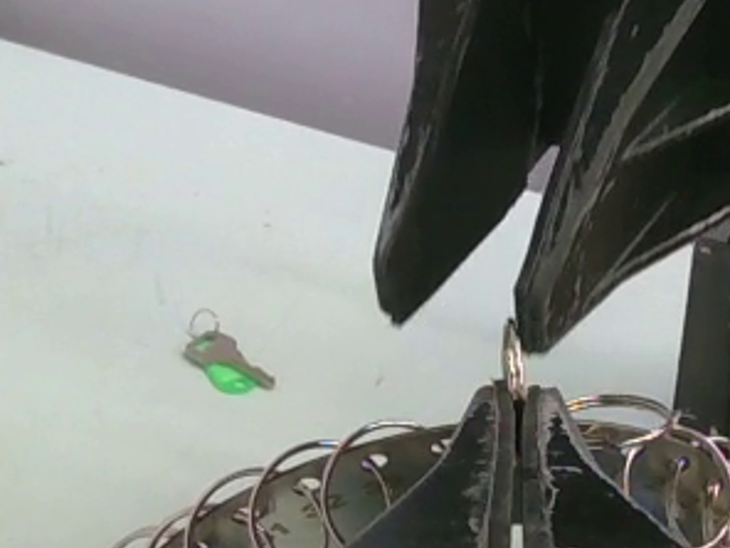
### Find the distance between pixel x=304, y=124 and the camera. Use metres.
Roughly 0.881 metres.

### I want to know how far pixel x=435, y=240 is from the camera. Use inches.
Roughly 7.3 inches.

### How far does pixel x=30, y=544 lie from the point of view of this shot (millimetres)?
Roughly 429 millimetres.

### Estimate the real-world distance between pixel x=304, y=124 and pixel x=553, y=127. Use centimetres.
Roughly 68.1 centimetres.

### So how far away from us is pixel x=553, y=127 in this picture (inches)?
Roughly 8.4 inches.

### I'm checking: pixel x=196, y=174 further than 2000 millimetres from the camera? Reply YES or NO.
NO.

